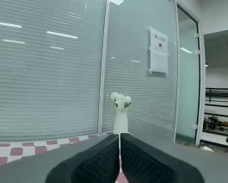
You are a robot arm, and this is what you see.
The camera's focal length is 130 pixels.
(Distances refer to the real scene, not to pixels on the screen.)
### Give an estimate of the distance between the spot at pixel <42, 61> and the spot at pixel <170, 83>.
Looks like 1.36 meters.

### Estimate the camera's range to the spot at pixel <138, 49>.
Approximately 1.14 meters.

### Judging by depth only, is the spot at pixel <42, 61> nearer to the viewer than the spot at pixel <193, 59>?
Yes.

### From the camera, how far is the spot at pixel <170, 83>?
1.49 meters.

